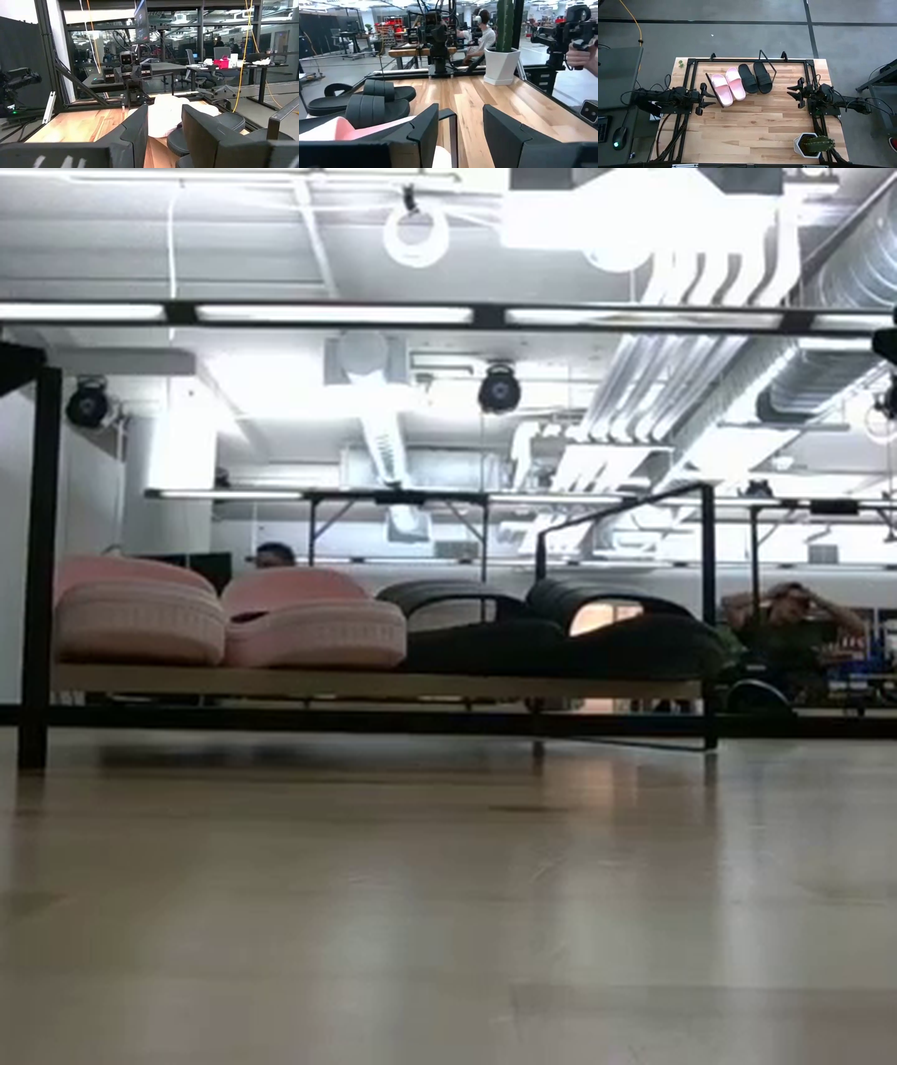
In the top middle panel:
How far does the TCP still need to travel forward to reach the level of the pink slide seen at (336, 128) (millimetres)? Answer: Still 92 millimetres.
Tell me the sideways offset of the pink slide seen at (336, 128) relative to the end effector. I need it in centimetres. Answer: About 17.9 centimetres left.
